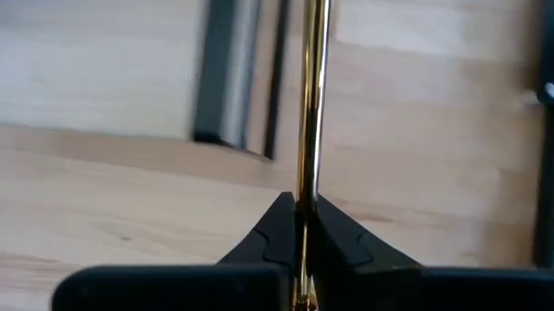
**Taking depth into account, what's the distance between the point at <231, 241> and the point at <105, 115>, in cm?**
They're about 16.4 cm apart.

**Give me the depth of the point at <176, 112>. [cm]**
I'd say 26.7 cm.

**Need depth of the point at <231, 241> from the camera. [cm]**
Approximately 26.0 cm.

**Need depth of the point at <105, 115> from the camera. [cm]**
Roughly 26.8 cm.

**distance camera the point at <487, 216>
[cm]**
It's about 25.5 cm away.

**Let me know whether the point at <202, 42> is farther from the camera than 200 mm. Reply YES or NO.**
YES

